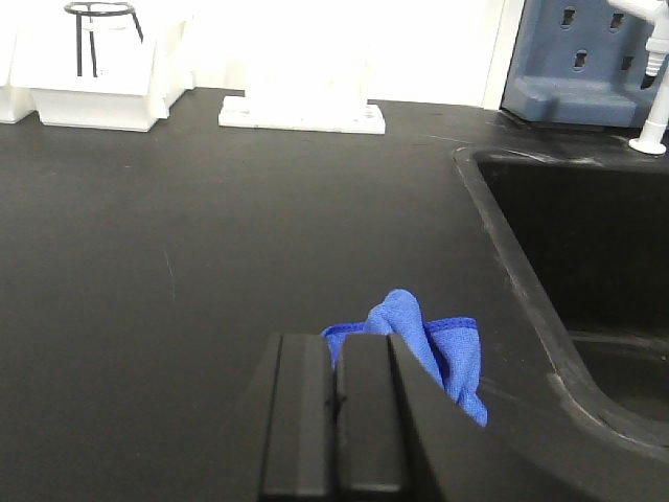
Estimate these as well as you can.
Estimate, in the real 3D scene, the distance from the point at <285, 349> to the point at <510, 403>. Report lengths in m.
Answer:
Best guess: 0.248 m.
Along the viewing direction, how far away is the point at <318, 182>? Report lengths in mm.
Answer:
Roughly 560 mm from the viewpoint.
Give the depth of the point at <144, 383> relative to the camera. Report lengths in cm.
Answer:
30.5 cm, roughly.
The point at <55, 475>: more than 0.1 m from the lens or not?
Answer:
Yes
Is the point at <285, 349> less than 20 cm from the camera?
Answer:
Yes
